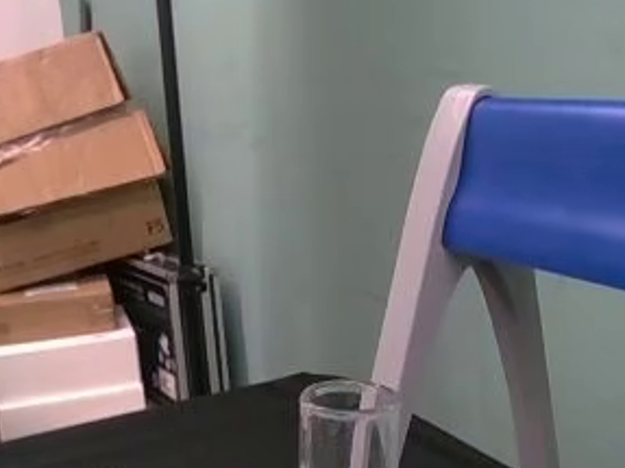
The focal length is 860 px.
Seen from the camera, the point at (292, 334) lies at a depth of 1.52m.
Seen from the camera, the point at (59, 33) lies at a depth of 2.59m.
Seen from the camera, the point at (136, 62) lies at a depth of 2.06m.
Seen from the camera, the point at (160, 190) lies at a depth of 1.85m.
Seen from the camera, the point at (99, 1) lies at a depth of 2.24m.
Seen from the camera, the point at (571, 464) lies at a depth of 0.93m.
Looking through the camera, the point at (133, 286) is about 1.83m away.
